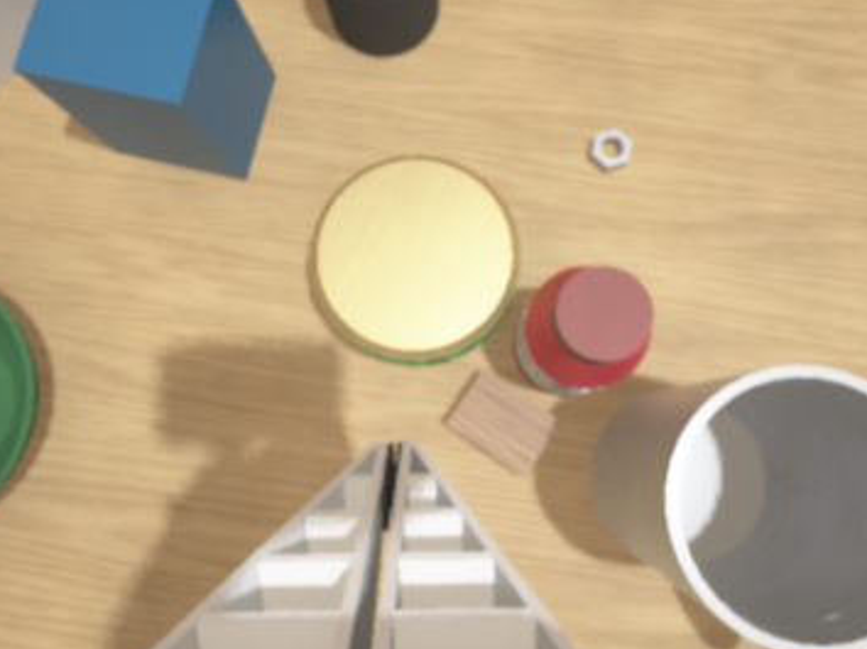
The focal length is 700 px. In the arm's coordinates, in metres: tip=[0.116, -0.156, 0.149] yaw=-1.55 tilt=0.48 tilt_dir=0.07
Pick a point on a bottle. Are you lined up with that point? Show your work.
Bottle: pixel (586, 329)
Where the gripper would land: (429, 442)
Error right in the image ≈ 0.053 m
Error up in the image ≈ 0.036 m
Image right, in the arm's axes = (cos(yaw), sin(yaw)) = (cos(-1.55), sin(-1.55)) = (0.021, -1.000)
Image up, in the arm's axes = (-sin(yaw), cos(yaw)) = (1.000, 0.021)
Move = error right × image right + error up × image up = 0.053 × (0.021, -1.000) + 0.036 × (1.000, 0.021) = (0.037, -0.052) m
New position = tip + move = (0.116, -0.156) + (0.037, -0.052) = (0.153, -0.208) m
Distance to move = √(0.037² + (-0.052)²) = 0.064 m
Lined up (within 0.02 m)? 0.064 ≥ 0.02, so no
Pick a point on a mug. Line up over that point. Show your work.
Mug: pixel (787, 515)
Where the gripper would land: (429, 442)
Error right in the image ≈ 0.137 m
Error up in the image ≈ -0.029 m
Image right, in the arm's axes = (cos(yaw), sin(yaw)) = (cos(-1.55), sin(-1.55)) = (0.021, -1.000)
Image up, in the arm's axes = (-sin(yaw), cos(yaw)) = (1.000, 0.021)
Move = error right × image right + error up × image up = 0.137 × (0.021, -1.000) + (-0.029) × (1.000, 0.021) = (-0.026, -0.138) m
New position = tip + move = (0.116, -0.156) + (-0.026, -0.138) = (0.090, -0.294) m
Distance to move = √((-0.026)² + (-0.138)²) = 0.140 m
Lined up before the move (within 0.02 m)? 0.140 ≥ 0.02, so no
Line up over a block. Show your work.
Block: pixel (503, 422)
Where the gripper would land: (429, 442)
Error right in the image ≈ 0.031 m
Error up in the image ≈ 0.008 m
Image right, in the arm's axes = (cos(yaw), sin(yaw)) = (cos(-1.55), sin(-1.55)) = (0.021, -1.000)
Image up, in the arm's axes = (-sin(yaw), cos(yaw)) = (1.000, 0.021)
Move = error right × image right + error up × image up = 0.031 × (0.021, -1.000) + 0.008 × (1.000, 0.021) = (0.009, -0.031) m
New position = tip + move = (0.116, -0.156) + (0.009, -0.031) = (0.125, -0.187) m
Distance to move = √(0.009² + (-0.031)²) = 0.032 m
Lined up before the move (within 0.02 m)? 0.032 ≥ 0.02, so no
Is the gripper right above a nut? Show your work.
Nut: pixel (613, 140)
Where the gripper would land: (429, 442)
Error right in the image ≈ 0.085 m
Error up in the image ≈ 0.132 m
Image right, in the arm's axes = (cos(yaw), sin(yaw)) = (cos(-1.55), sin(-1.55)) = (0.021, -1.000)
Image up, in the arm's axes = (-sin(yaw), cos(yaw)) = (1.000, 0.021)
Move = error right × image right + error up × image up = 0.085 × (0.021, -1.000) + 0.132 × (1.000, 0.021) = (0.134, -0.082) m
New position = tip + move = (0.116, -0.156) + (0.134, -0.082) = (0.250, -0.238) m
Distance to move = √(0.134² + (-0.082)²) = 0.157 m
Lined up (within 0.02 m)? 0.157 ≥ 0.02, so no
